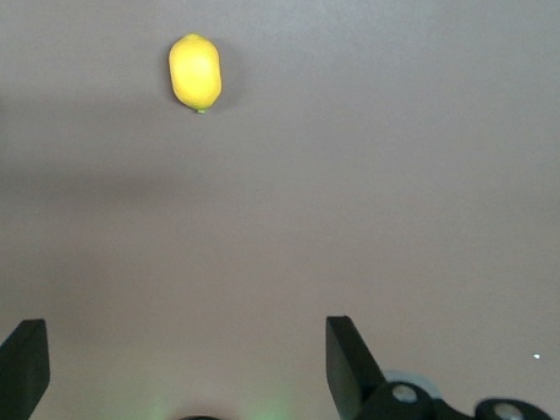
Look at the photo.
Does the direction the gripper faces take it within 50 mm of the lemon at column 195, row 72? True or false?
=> False.
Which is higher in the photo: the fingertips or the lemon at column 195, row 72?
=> The lemon at column 195, row 72.
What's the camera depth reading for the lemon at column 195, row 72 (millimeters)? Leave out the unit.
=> 524
